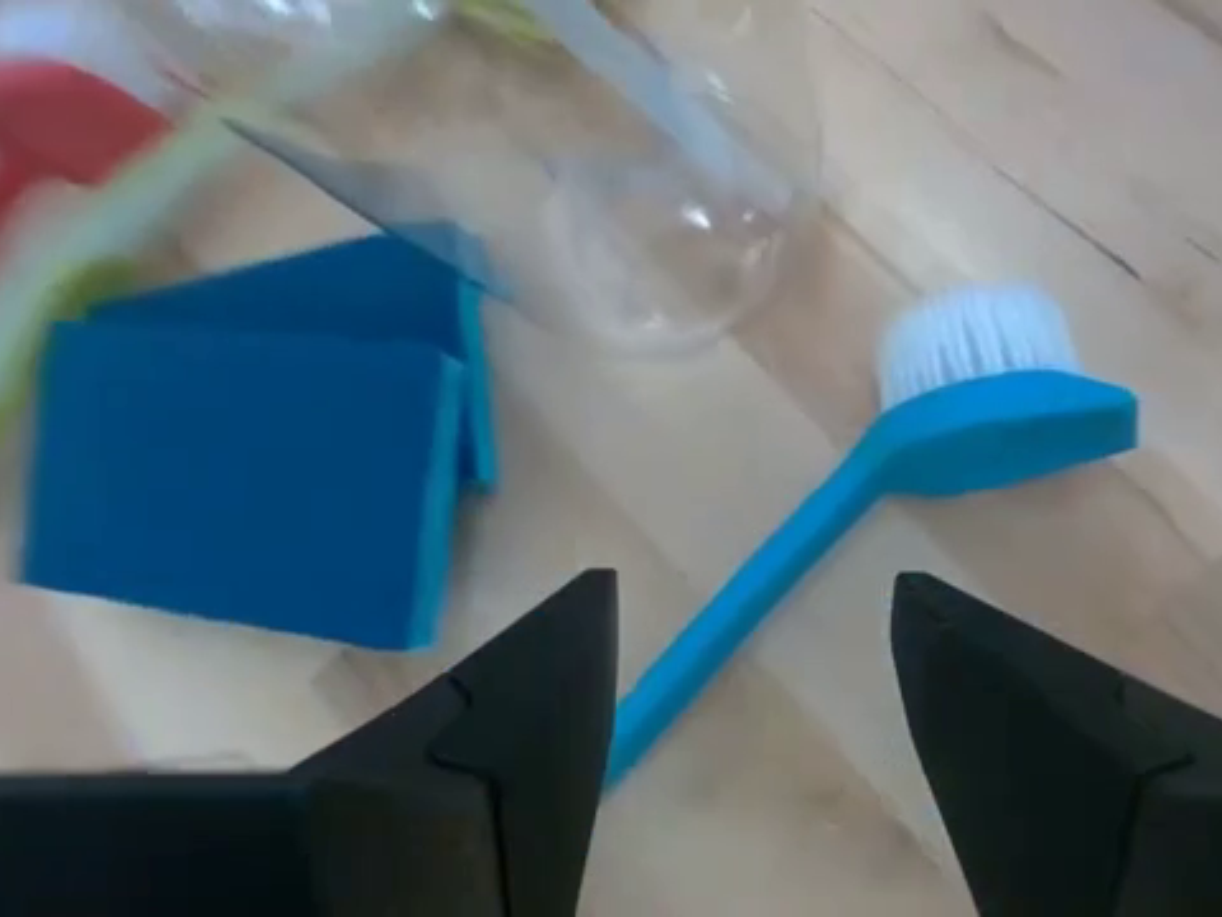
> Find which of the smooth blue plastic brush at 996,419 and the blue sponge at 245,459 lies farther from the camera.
The blue sponge
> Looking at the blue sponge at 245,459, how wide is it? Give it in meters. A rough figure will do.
0.06 m
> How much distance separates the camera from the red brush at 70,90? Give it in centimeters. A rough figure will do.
21 cm
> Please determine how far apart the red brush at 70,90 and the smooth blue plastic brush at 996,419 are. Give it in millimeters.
235 mm
